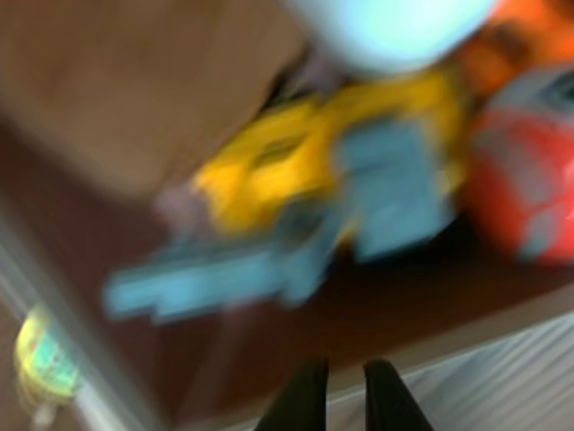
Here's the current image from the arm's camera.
Query: If the screen darkens row by row starting at the bottom, which of the brown plush @ (124,46) or the yellow toy @ (273,168) goes dark first?
Result: the yellow toy
Query: Suppose the robot is aiming for the yellow toy @ (273,168) but is positioned above the brown plush @ (124,46) by mistake. To fix this, should it move right or left?
Result: right
Query: To guard the yellow toy @ (273,168) against a sideways collision with the brown plush @ (124,46), on which side of the yellow toy @ (273,168) should a bumper go, right or left?
Result: left
